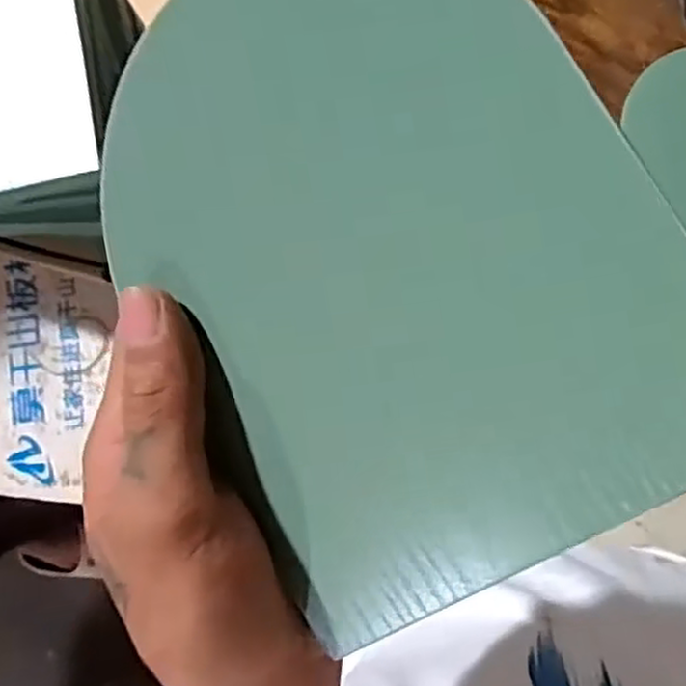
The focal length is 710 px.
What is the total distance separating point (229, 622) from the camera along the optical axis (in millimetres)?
199

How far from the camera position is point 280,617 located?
21.1 centimetres

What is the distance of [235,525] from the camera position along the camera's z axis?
20.4 cm

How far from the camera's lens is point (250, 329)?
0.210 meters

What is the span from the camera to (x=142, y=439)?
0.656 ft

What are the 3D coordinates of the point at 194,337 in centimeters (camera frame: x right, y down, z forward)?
(-4.0, -0.2, 20.9)

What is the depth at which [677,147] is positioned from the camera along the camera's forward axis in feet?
1.874

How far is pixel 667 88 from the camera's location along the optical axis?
574 mm

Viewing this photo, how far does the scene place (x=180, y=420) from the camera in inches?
7.94

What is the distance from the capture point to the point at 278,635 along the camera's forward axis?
0.688 feet
